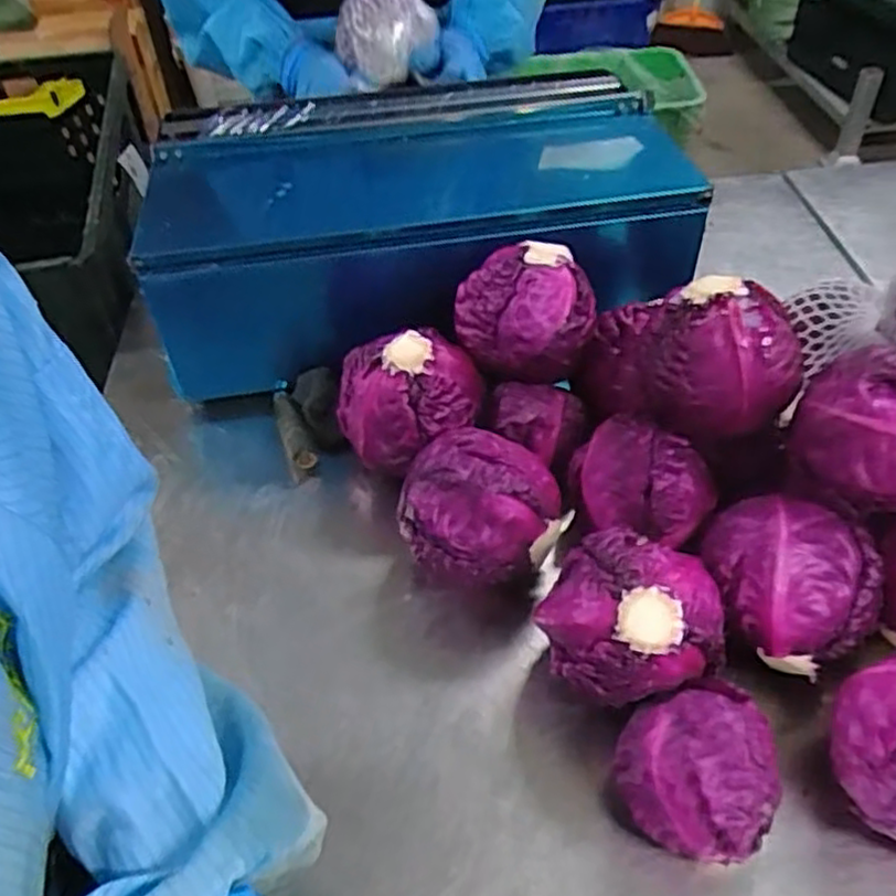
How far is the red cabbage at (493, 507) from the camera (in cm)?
59.0
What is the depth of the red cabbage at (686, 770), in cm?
46.9
